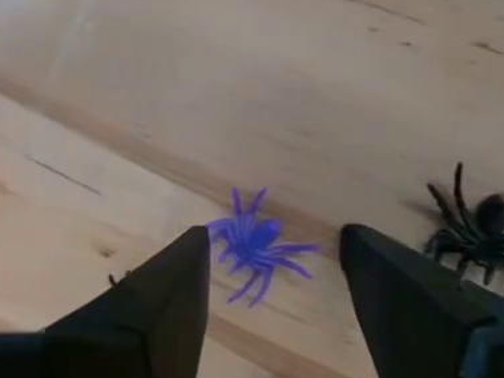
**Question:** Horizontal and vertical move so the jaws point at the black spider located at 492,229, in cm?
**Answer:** 4.3 cm right; 1.1 cm up

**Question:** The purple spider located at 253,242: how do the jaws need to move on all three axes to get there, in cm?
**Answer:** 0.8 cm left; 0.3 cm down; 0.5 cm forward

